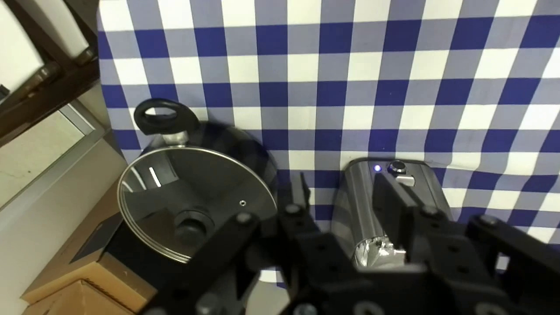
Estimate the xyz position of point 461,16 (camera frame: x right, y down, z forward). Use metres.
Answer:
(0.233, -0.183, 0.414)

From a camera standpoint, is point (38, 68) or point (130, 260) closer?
point (38, 68)

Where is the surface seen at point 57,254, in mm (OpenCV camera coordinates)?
(-735, 317, 1062)

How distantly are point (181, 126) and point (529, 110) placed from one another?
501 millimetres

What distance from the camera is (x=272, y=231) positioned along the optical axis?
120 millimetres

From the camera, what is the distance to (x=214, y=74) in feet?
1.598

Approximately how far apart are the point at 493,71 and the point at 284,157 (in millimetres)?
333

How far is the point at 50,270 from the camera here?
971 mm

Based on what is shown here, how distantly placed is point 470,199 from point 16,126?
0.990m

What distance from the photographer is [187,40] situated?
462mm

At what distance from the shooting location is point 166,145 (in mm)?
442

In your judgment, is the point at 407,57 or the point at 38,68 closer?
the point at 407,57

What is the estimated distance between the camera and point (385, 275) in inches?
3.76

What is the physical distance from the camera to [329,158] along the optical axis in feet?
1.812

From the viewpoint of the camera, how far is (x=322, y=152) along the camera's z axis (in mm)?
548

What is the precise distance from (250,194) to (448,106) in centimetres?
32.3

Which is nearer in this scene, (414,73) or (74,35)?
(414,73)
